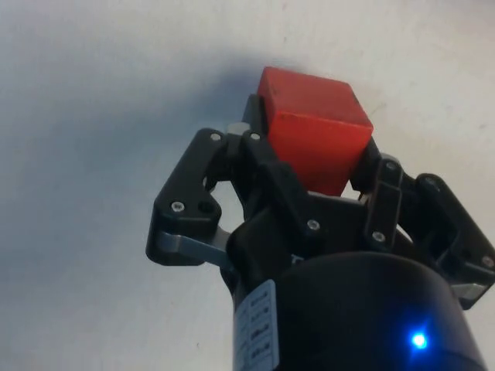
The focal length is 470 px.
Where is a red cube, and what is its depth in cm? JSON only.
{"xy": [314, 128], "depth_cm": 20.6}
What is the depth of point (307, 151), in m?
0.21
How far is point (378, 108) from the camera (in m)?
0.32
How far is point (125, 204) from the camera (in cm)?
35.1
